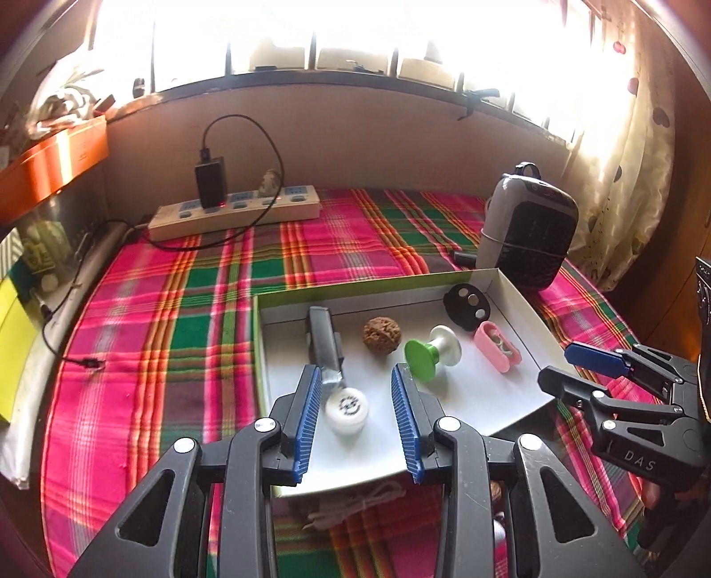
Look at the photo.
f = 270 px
Q1. To grasp the white cap at <346, 406>, what opening width is needed? Report lengths in cm.
A1. 2.6 cm.

Q2. how far away is the power strip at <297, 203> from the white cap at <346, 406>
Report lengths in cm.
A2. 28.4 cm.

Q3. Who's closer to the camera, the white cap at <346, 406> or the green-rimmed white box at <489, 400>?
A3. The white cap.

